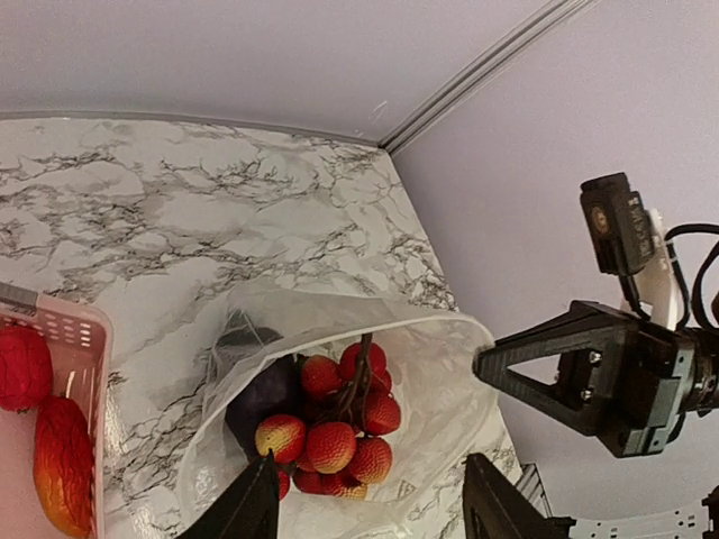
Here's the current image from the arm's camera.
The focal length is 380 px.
- pixel <649, 492> camera depth: 0.482 metres
- camera depth of pixel <79, 472>: 0.200 metres
- Distance (pixel <172, 199>, pixel <200, 29>): 0.208 metres
- pixel <189, 119> / pixel <82, 391> distance: 0.378 metres
- depth at pixel <172, 199>: 0.399 metres
- 3D distance between pixel <649, 492> and pixel <79, 472>: 0.824 metres
